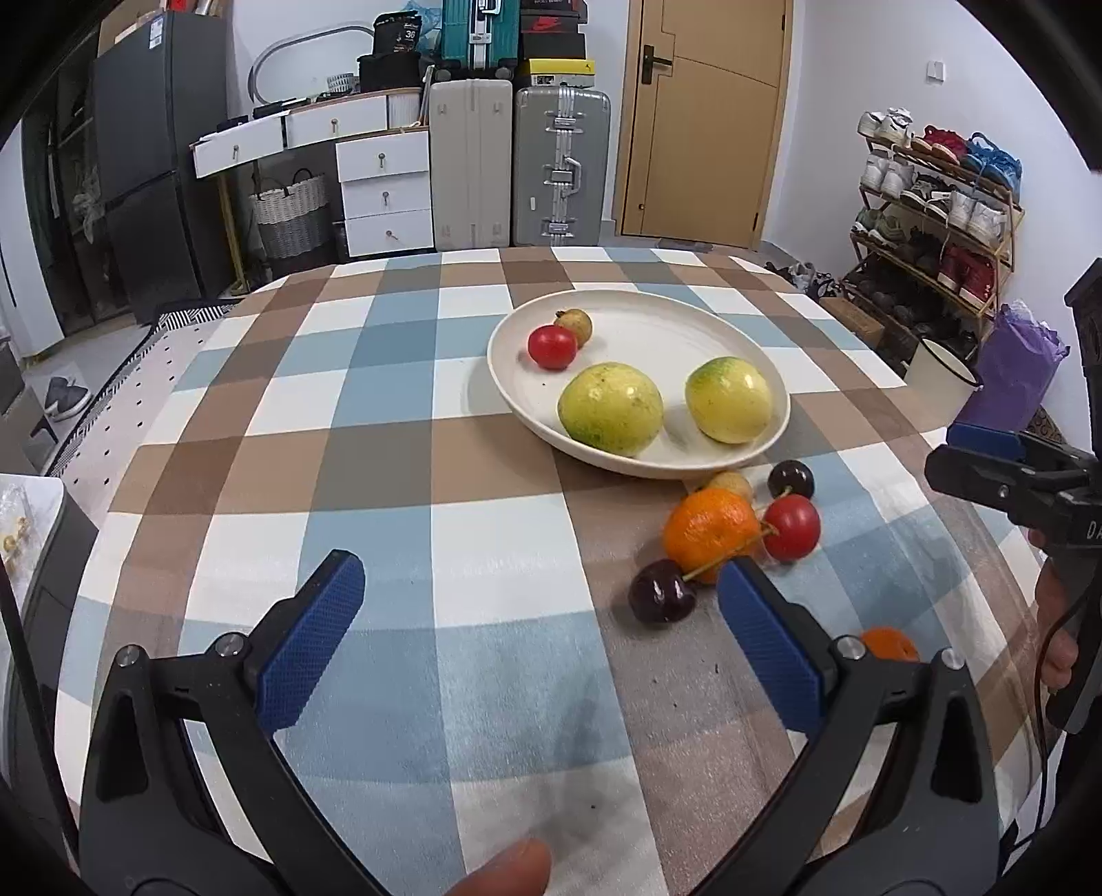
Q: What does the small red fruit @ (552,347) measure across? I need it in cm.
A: Approximately 3.7 cm.
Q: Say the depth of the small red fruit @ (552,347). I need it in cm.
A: Depth: 31.1 cm.
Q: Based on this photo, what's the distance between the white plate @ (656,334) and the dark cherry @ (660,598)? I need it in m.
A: The distance is about 0.264 m.
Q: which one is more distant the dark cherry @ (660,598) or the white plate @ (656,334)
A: The farther one is the white plate.
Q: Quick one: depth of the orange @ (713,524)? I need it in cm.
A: 18.1 cm or so.
